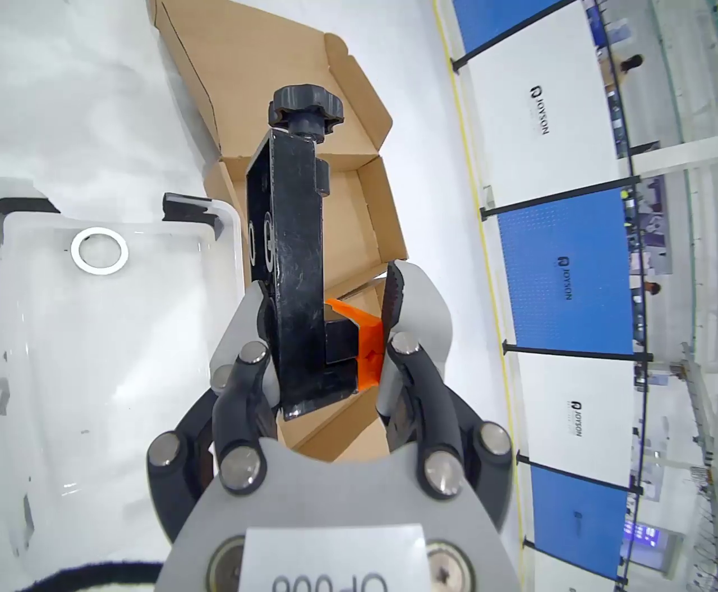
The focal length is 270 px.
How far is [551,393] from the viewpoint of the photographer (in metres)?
2.71

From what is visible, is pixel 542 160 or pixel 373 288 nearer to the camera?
pixel 373 288

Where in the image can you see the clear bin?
[227, 224]

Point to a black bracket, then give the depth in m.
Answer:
(291,253), 0.100 m

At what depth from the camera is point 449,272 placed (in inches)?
80.38

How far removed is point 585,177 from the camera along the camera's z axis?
80.37 inches

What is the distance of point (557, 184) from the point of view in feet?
7.15

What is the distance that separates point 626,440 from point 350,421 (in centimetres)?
341.1

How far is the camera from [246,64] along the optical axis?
0.39 meters

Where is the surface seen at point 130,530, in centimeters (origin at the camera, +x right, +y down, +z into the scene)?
(-23.6, 26.8, 27.0)

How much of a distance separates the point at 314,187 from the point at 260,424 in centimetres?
8.2

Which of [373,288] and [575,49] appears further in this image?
[575,49]

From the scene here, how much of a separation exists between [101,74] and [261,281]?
374mm

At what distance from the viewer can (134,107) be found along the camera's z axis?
0.30 meters

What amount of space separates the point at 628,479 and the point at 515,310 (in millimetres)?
1963

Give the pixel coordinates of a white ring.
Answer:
[102,250]

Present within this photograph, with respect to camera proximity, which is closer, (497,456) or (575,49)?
(497,456)

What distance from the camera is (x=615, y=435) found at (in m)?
2.34

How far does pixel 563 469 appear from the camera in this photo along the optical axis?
278.1 centimetres

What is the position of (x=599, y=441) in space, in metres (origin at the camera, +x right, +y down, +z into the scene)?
(2.494, 1.556, 2.465)
